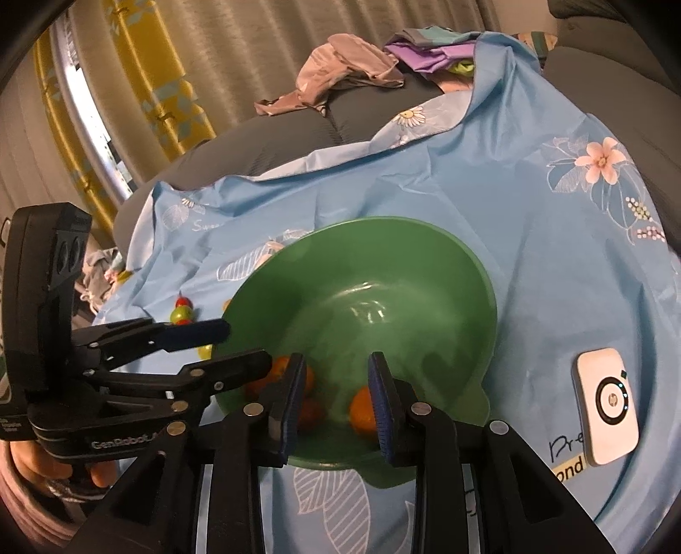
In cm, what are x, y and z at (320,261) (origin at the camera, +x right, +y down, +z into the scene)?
(-1.8, -3.0, 25.8)

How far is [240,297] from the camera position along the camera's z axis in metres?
0.222

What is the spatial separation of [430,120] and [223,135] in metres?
0.516

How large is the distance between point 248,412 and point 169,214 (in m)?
0.685

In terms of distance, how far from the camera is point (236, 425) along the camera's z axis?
0.068m

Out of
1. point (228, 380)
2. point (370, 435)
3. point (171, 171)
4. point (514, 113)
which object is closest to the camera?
point (228, 380)

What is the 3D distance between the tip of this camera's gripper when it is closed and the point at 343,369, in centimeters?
9.7

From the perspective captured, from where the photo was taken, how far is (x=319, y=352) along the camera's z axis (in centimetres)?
23.9

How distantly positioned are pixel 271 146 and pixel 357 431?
0.596 metres

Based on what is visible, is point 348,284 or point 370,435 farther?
point 348,284

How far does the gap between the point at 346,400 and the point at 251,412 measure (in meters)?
0.138

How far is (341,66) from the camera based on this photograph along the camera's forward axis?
41.2 centimetres

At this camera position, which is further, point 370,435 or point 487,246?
point 487,246

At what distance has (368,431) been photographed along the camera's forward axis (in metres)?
0.152

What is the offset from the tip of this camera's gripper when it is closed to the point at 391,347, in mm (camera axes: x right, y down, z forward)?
(44, 12, 91)

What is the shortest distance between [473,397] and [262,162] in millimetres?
610

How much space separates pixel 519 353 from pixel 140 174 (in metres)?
1.274

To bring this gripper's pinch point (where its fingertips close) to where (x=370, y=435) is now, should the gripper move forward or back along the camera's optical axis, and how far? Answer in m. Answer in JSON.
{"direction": "forward", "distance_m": 0.024}

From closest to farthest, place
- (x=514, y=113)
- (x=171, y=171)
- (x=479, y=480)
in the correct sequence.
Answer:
(x=479, y=480), (x=514, y=113), (x=171, y=171)

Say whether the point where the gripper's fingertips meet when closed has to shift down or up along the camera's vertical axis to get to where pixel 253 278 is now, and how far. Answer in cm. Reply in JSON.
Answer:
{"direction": "up", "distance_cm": 4.9}

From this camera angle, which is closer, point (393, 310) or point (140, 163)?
point (393, 310)

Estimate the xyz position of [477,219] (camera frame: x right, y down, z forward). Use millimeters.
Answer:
(185, -97, 306)

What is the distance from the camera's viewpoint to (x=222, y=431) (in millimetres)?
66

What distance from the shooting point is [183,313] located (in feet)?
1.104

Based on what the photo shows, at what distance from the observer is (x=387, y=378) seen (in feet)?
0.319

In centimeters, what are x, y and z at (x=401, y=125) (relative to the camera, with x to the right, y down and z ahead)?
(12.7, -34.0, 44.6)

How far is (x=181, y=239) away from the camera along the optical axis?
1.855 ft
